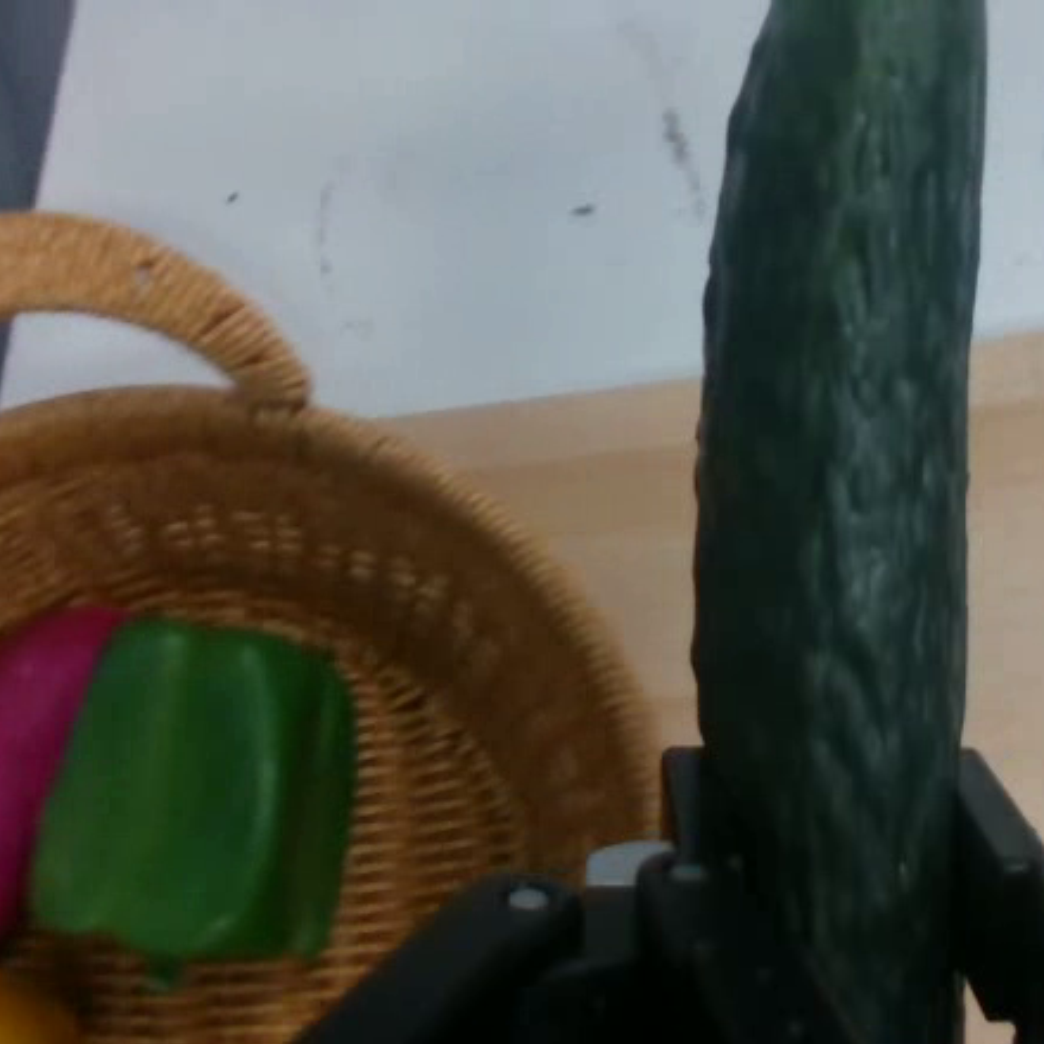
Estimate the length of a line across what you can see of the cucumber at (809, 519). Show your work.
True span ≈ 3.0 cm
Edges: (699, 516), (967, 524)
Apparent span = sqrt((967 - 699)^2 + (524 - 516)^2) = 268 px
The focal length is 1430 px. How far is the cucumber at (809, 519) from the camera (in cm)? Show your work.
Distance from the camera = focal length * true span / apparent span = 1430 * 3.0 / 268 = 16.0 cm
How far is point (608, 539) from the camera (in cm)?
39.2
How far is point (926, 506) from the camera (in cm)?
15.4
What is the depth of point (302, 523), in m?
0.364
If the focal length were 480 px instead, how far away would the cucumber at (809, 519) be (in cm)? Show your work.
Distance from the camera = focal length * true span / apparent span = 480 * 3.0 / 268 = 5.4 cm
